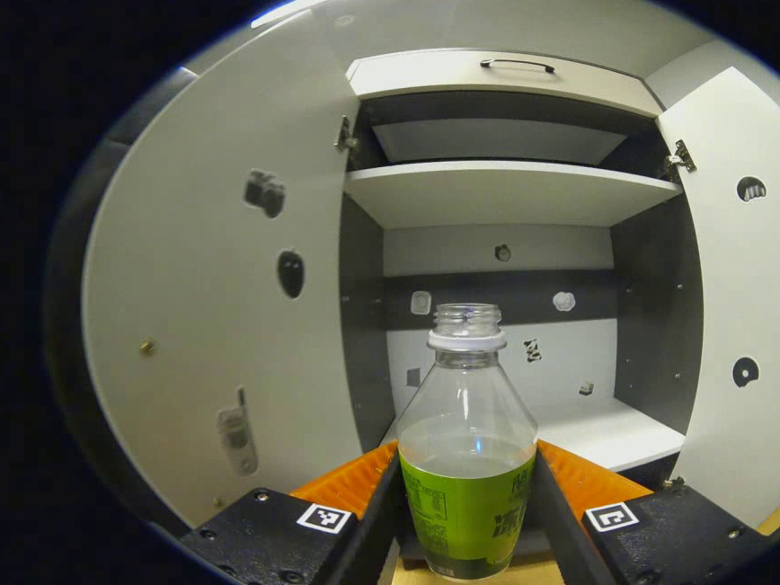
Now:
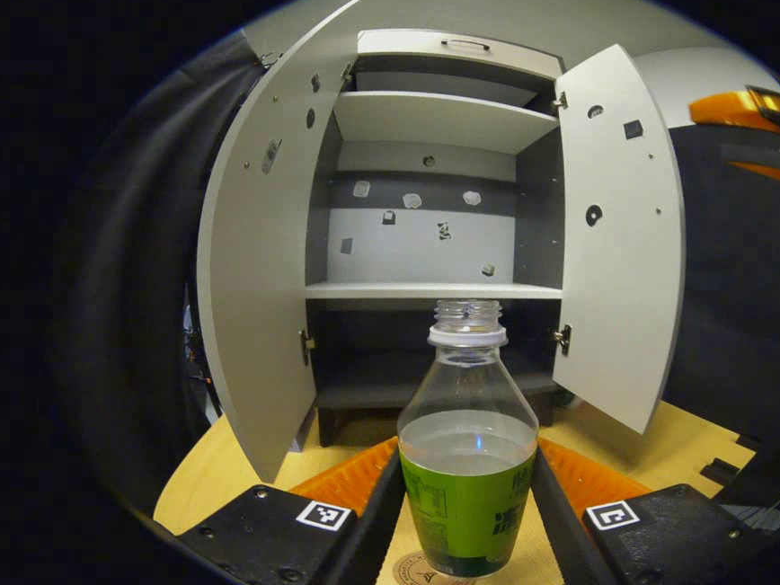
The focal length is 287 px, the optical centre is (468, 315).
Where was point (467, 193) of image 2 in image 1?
[557, 296]
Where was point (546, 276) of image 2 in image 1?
[662, 413]
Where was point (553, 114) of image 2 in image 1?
[670, 178]
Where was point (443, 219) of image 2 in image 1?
[530, 335]
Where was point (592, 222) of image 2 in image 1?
[739, 379]
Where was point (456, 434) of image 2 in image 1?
moved
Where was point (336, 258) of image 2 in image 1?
[402, 393]
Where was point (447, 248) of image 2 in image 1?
[536, 371]
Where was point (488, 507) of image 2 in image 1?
on the gripper
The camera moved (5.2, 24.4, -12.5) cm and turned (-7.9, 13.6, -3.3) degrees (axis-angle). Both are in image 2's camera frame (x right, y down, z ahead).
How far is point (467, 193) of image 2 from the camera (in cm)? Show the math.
In image 1: (557, 296)
Lens distortion: too large to triangulate
Depth: about 69.1 cm
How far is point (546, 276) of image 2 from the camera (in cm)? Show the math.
In image 1: (662, 413)
Lens distortion: too large to triangulate
Depth: about 59.8 cm
